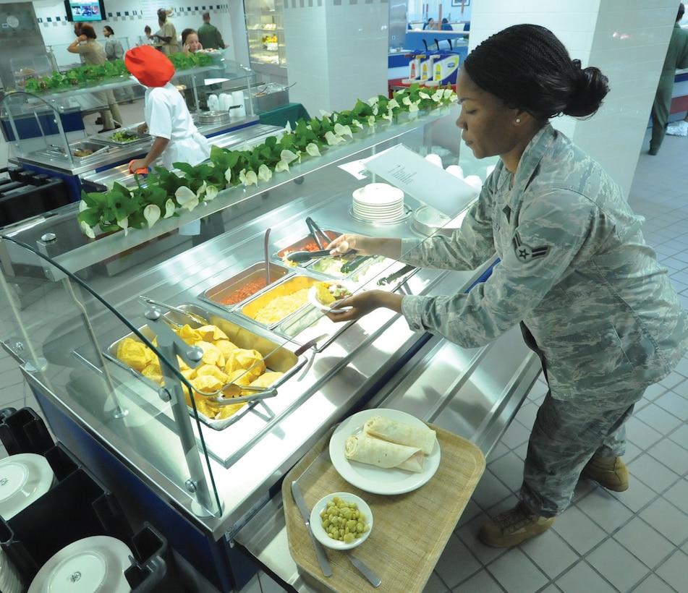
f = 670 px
* **the tray of tortilla chips at [215, 363] width estimate:** 0.28 m
* **the metal chafing pan at [235, 336] measured length:** 0.50 m
* **the tray of tortilla chips at [215, 363] length estimate:** 0.48 m
* **farther from viewpoint the green leaf garland at [242, 164] vs the tray of tortilla chips at [215, 363]:** The green leaf garland
* **the metal chafing pan at [235, 336] width:** 0.29 m
